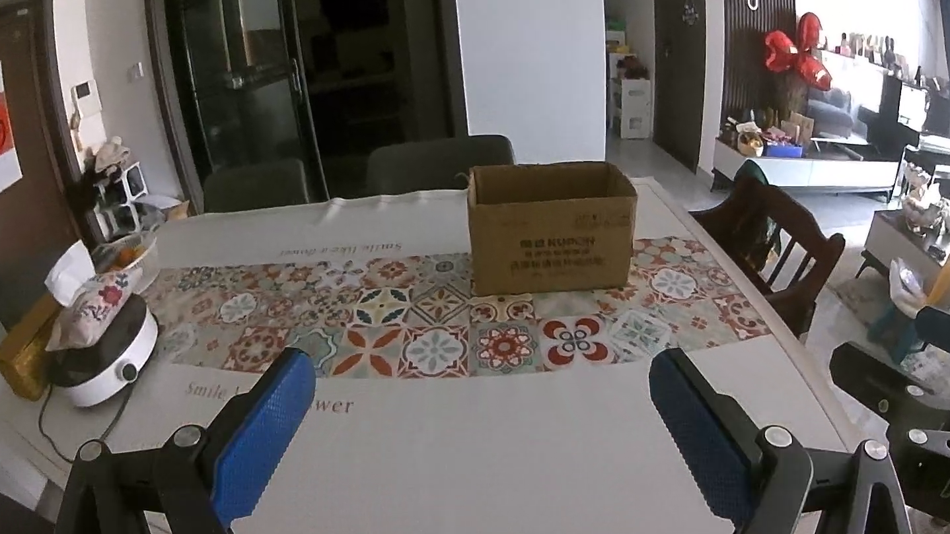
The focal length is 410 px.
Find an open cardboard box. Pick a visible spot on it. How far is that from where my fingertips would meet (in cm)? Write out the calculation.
Where the fingertips would meet: at (481, 342), depth ≈ 13.1 cm
Open cardboard box: at (551, 232), depth ≈ 53.9 cm
Forward = object depth − fingertip depth = 53.9 − 13.1 = 40.8 cm
Right of the fingertips ≈ 9.4 cm
Down from the fingertips ≈ -4.1 cm
Total distance = √(forward² + right² + down²) = √(40.8² + 9.4² + (-4.1)²) = 42.1 cm
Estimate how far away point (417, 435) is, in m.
0.39
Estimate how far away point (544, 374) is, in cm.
45.7
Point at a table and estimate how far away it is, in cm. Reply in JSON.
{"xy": [461, 501], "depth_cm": 32.0}
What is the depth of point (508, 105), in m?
1.61
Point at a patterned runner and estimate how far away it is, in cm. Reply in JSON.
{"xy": [421, 323], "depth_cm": 55.6}
